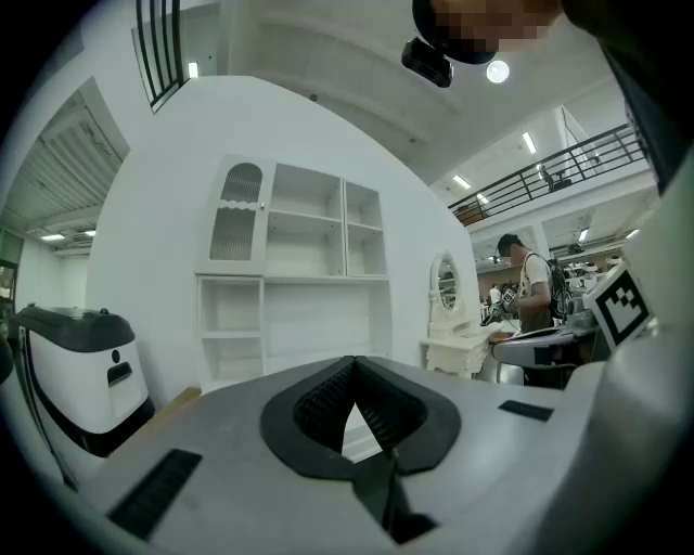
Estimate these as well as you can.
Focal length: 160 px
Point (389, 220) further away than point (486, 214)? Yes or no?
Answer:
no
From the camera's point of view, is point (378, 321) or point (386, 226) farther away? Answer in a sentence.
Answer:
Of point (386, 226) and point (378, 321), the more remote from the camera is point (386, 226).
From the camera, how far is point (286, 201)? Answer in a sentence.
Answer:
Point (286, 201) sits 3.1 ft from the camera.
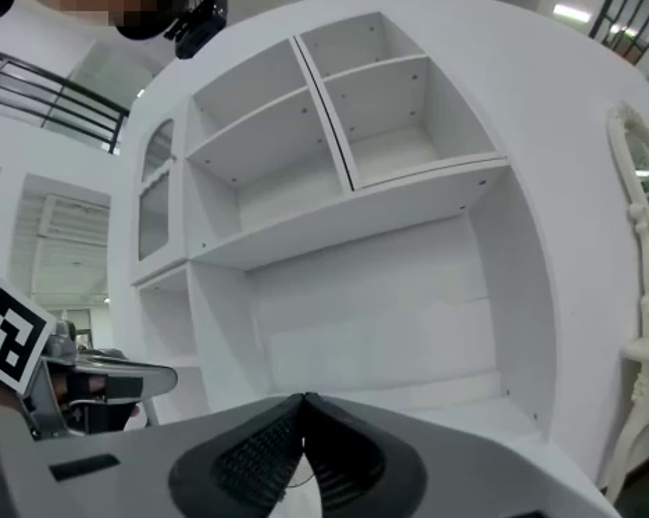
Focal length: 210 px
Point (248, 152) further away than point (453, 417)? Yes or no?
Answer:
yes
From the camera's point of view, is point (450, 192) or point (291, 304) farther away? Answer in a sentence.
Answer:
Of point (291, 304) and point (450, 192), the more remote from the camera is point (291, 304).
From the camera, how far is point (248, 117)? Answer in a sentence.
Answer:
Point (248, 117) sits 1.5 ft from the camera.
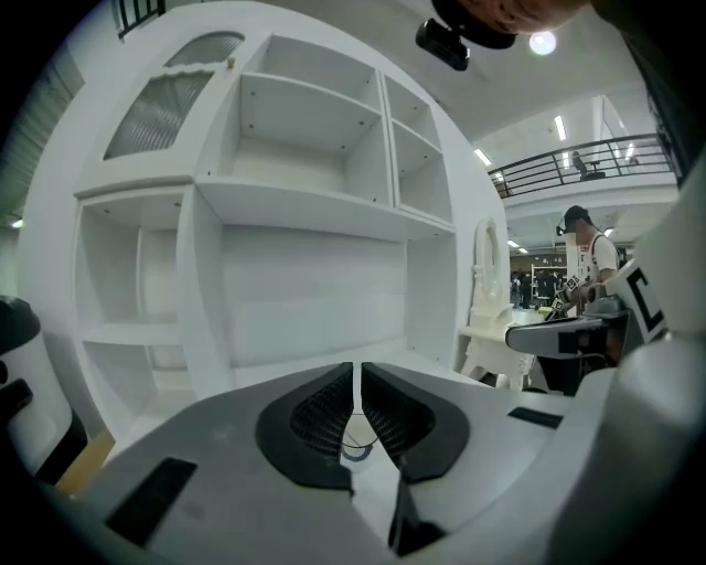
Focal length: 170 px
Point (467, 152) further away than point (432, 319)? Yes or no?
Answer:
yes
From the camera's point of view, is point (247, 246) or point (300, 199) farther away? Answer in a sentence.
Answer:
Of point (300, 199) and point (247, 246), the more remote from the camera is point (247, 246).
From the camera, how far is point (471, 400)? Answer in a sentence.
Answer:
Point (471, 400) sits 0.2 ft from the camera.
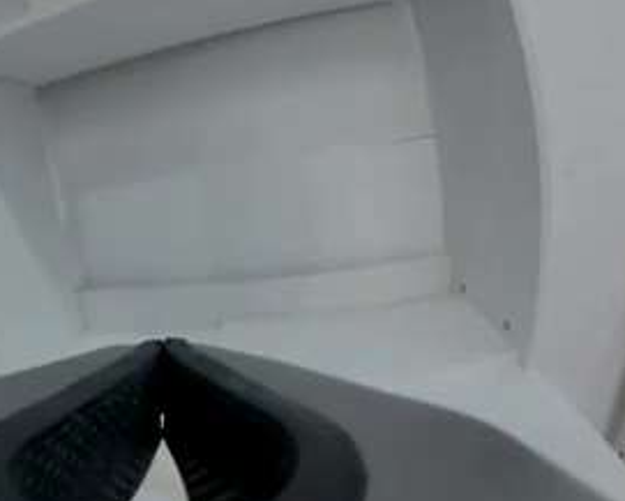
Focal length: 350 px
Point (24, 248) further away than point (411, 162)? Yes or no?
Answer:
no
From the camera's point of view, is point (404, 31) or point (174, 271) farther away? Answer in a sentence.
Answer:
Of point (174, 271) and point (404, 31), the more remote from the camera is point (174, 271).
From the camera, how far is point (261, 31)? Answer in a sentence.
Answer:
Point (261, 31) sits 1.6 ft from the camera.
